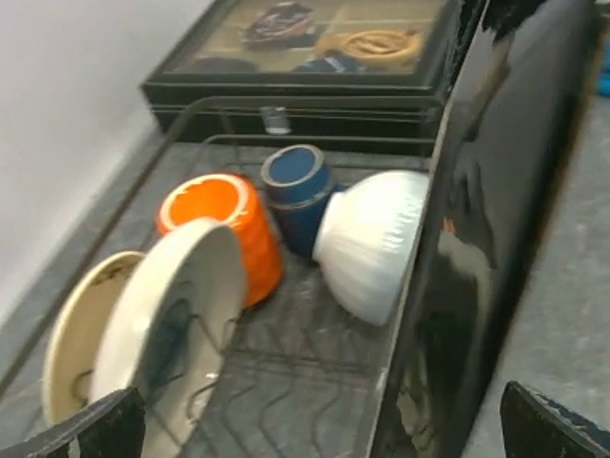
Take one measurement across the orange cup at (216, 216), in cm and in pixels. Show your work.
Physical size ≈ 11.0 cm
Edge pixels: (180, 186), (281, 272)
Size in the image = √((281 − 180)² + (272 − 186)²) = 133 px
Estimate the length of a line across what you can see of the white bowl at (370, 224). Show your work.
Physical size ≈ 10.3 cm
Edge pixels: (346, 308), (385, 171)
Size in the image = √((385 − 346)² + (308 − 171)²) = 142 px
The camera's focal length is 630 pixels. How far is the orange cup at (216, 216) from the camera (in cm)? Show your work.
Depth = focal length × physical size / size in the image = 630 × 11.0 / 133 = 52.1 cm
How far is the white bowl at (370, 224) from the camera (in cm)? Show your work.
Depth = focal length × physical size / size in the image = 630 × 10.3 / 142 = 45.7 cm
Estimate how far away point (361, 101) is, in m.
0.624
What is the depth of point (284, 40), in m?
0.727
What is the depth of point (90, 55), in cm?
72.9
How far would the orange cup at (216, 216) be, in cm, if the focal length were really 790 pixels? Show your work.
Depth = focal length × physical size / size in the image = 790 × 11.0 / 133 = 65.3 cm
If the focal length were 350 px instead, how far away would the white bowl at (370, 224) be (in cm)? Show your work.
Depth = focal length × physical size / size in the image = 350 × 10.3 / 142 = 25.4 cm
